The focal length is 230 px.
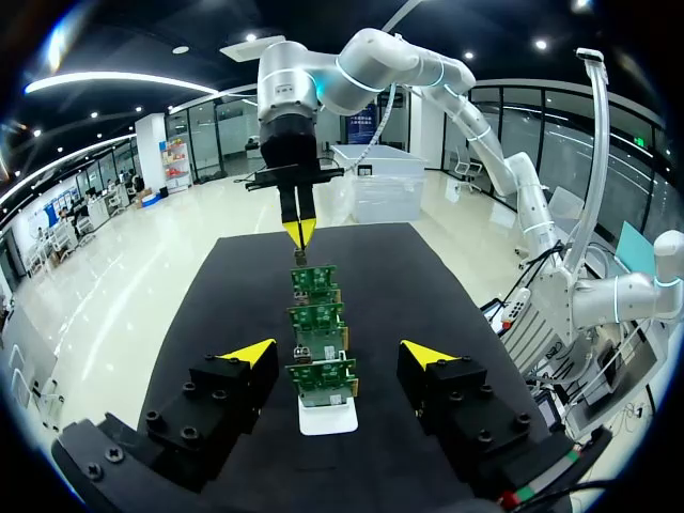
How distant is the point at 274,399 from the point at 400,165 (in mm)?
2443

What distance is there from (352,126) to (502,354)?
194.07 inches

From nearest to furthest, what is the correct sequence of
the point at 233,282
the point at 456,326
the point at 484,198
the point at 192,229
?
the point at 456,326
the point at 233,282
the point at 192,229
the point at 484,198

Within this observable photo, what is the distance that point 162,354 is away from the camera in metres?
0.315

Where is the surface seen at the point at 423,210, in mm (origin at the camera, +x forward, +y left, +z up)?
(3042, -1139, 720)

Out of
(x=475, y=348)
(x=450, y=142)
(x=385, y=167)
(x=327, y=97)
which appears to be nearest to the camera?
(x=327, y=97)

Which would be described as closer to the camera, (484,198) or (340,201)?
(340,201)

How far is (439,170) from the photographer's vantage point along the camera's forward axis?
5.077 meters

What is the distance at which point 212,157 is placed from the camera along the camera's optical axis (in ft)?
15.107

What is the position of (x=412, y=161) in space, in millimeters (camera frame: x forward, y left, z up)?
(2267, -754, 1097)

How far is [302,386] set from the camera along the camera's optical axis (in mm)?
209

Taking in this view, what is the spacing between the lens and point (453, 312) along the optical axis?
431 mm

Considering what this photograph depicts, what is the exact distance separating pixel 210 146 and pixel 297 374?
6210 millimetres

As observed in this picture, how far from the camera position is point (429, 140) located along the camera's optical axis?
4.622m

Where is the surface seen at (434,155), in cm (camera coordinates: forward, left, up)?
(483.5, -223.0, 259.3)

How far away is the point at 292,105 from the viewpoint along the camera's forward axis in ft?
0.814

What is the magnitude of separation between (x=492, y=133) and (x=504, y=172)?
14.1 cm

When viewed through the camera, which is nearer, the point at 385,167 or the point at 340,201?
the point at 385,167

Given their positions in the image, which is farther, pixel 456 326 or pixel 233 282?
pixel 233 282

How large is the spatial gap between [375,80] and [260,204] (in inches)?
132.46

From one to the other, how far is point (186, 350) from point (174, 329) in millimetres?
75

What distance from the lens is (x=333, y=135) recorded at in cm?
465.9

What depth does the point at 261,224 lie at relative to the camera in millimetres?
2635
